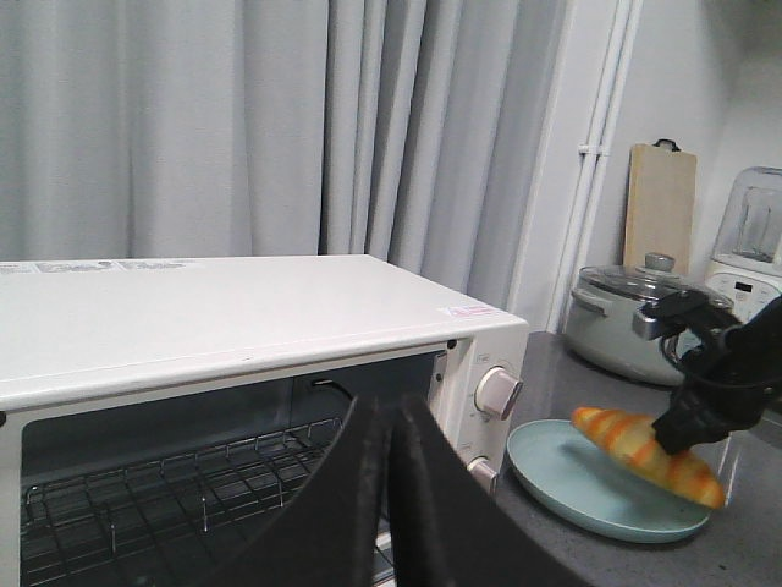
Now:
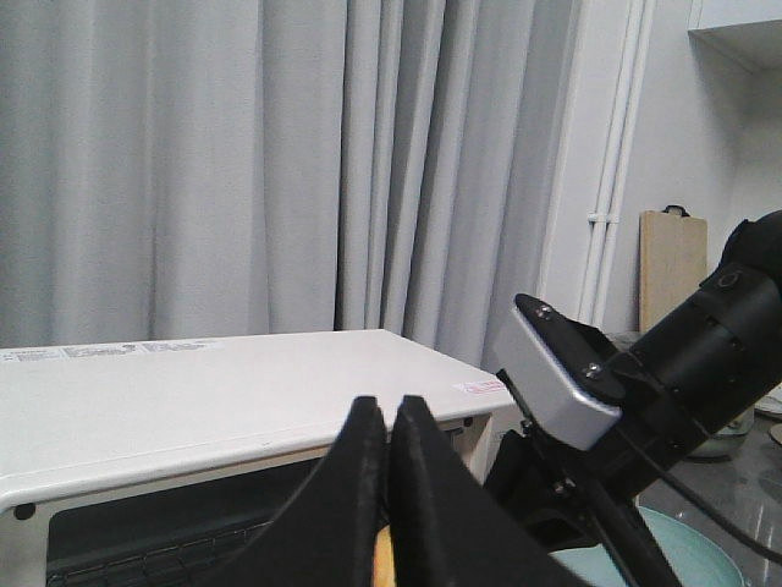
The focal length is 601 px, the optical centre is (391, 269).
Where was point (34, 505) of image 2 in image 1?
[5, 414]
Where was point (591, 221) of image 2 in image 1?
[582, 153]
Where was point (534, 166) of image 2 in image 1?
[527, 93]
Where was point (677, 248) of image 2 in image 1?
[665, 183]
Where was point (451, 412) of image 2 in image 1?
[435, 334]
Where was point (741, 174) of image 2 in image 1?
[734, 108]
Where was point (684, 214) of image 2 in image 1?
[675, 148]
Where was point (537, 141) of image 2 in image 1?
[530, 66]
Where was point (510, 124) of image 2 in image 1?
[504, 46]
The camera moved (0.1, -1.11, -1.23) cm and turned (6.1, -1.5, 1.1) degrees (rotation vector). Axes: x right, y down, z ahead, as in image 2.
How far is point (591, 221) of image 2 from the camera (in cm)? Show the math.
In image 1: (582, 153)
Lens distortion: small
Corrected for the turn = (582, 153) rotated by (-6.1, 1.5, -1.1) degrees = (595, 214)
Shift in y = 214 - 221 = -7 px, too small to triangulate
Depth by eye ≈ 102.8 cm
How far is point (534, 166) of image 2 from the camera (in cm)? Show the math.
In image 1: (527, 93)
Lens distortion: small
Corrected for the turn = (527, 93) rotated by (-6.1, 1.5, -1.1) degrees = (537, 157)
Shift in y = 157 - 166 = -9 px, too small to triangulate
Depth by eye ≈ 94.5 cm
